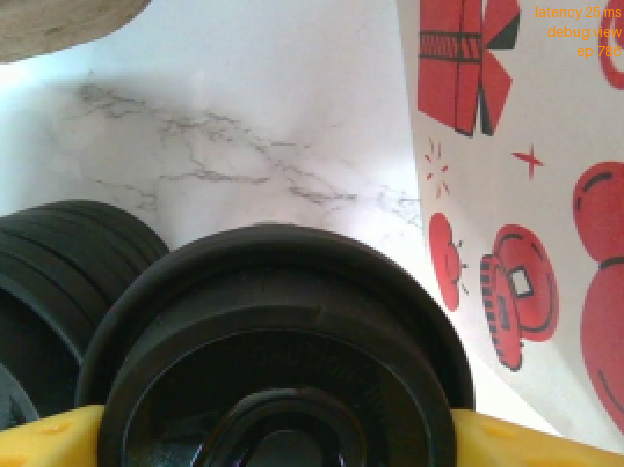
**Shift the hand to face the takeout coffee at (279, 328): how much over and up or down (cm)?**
0.1 centimetres to the right, 3.2 centimetres up.

